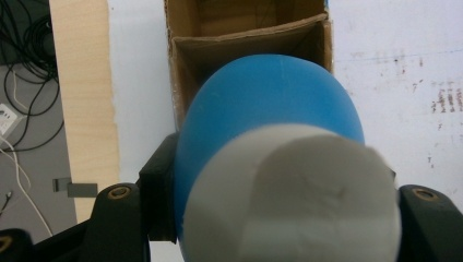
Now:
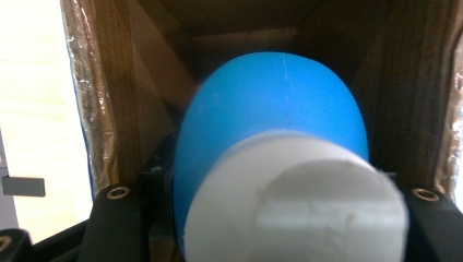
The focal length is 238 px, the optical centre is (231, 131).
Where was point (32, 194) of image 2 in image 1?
[88, 196]
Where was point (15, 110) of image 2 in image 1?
[79, 133]
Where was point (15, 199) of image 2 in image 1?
[76, 200]
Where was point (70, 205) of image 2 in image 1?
hidden
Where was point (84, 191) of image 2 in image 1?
hidden
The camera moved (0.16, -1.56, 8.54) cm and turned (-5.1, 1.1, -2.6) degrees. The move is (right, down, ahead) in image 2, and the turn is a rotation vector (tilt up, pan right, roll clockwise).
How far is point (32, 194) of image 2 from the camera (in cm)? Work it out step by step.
Same point in image 1: (88, 196)
Lens distortion: small
Corrected for the turn = (88, 196) rotated by (5.1, -1.1, 2.6) degrees = (82, 168)
Parallax in x = 82 - 32 = 50 px
Pixels from centre = 82 - 231 = -149 px
Depth = (focal length · move right - pixels from centre · move ahead) / parallax = (238 · 0.16 - (-149) · 8.54) / 50 = (38.08 - (-1272.46)) / 50 = 1310.54 / 50 = 26.2 cm
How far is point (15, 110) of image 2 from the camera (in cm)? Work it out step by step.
Same point in image 1: (79, 133)
Lens distortion: small
Corrected for the turn = (79, 133) rotated by (5.1, -1.1, 2.6) degrees = (72, 105)
Parallax in x = 72 - 15 = 57 px
Pixels from centre = 72 - 231 = -159 px
Depth = (focal length · move right - pixels from centre · move ahead) / parallax = (238 · 0.16 - (-159) · 8.54) / 57 = (38.08 - (-1357.86)) / 57 = 1395.94 / 57 = 24.5 cm
